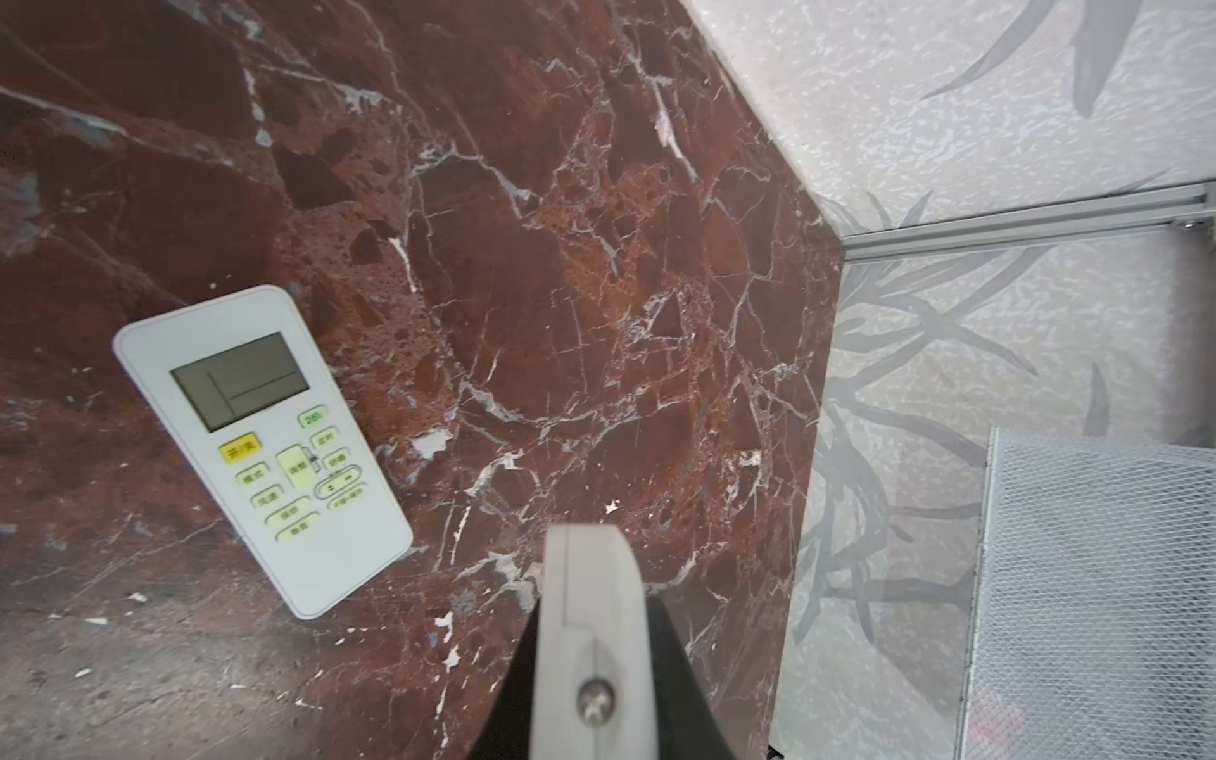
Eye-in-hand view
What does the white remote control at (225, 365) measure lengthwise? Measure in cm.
Estimated 13.0 cm.

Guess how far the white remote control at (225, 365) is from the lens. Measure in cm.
Looks like 16.5 cm.

